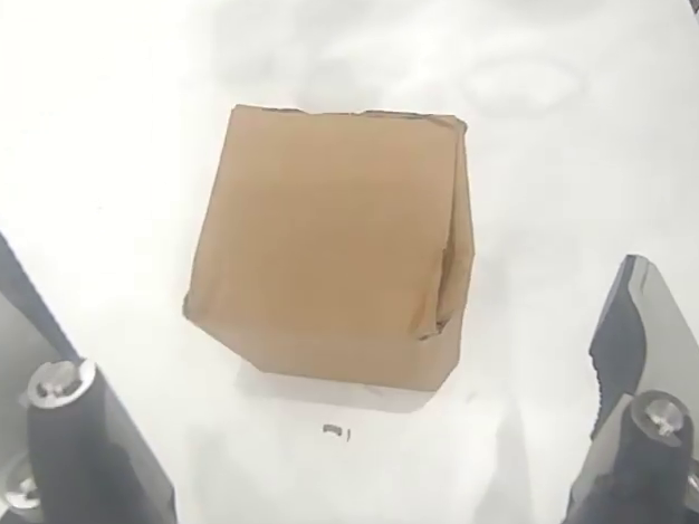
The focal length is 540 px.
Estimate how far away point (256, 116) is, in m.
0.187
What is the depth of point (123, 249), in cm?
26.8
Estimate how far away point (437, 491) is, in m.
0.207
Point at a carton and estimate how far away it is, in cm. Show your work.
Location: (334, 251)
Edges: (202, 225), (472, 258)
Span in pixels = √((472 - 202)² + (258 - 225)²) = 272 px
True span ≈ 8.6 cm
Distance = focal length × true span / span in pixels = 540 × 8.6 / 272 = 17.1 cm
